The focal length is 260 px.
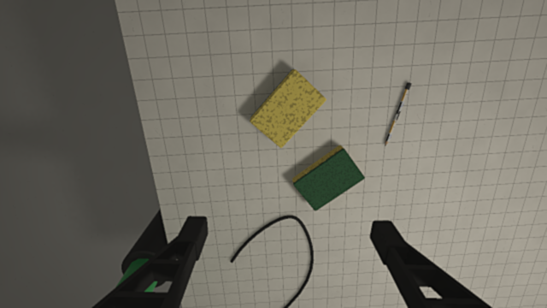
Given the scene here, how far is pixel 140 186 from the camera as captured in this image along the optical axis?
1285mm

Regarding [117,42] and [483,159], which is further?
[117,42]

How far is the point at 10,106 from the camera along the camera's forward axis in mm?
1140

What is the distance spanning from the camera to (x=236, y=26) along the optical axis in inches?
14.99

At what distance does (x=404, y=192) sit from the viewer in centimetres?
48.0

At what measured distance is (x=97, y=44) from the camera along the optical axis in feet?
3.513

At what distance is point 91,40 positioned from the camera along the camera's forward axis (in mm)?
1066

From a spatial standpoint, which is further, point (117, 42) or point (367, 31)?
point (117, 42)

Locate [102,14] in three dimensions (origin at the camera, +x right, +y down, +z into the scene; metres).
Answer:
(-0.681, -0.552, 1.037)

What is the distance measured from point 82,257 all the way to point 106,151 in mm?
646

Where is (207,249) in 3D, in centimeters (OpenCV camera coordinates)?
(-12.9, 18.5, 50.7)

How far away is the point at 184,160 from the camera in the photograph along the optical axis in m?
0.446

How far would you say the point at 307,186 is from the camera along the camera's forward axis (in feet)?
1.446

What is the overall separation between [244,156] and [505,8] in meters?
0.454

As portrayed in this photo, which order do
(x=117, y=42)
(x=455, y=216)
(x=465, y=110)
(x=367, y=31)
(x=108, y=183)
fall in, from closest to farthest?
(x=367, y=31)
(x=465, y=110)
(x=455, y=216)
(x=117, y=42)
(x=108, y=183)

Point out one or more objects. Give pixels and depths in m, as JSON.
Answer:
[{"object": "sponge", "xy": [287, 109], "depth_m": 0.396}, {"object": "pencil", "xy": [397, 112], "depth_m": 0.424}]

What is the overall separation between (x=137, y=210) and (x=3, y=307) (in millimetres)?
1064

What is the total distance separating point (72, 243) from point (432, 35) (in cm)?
175.7
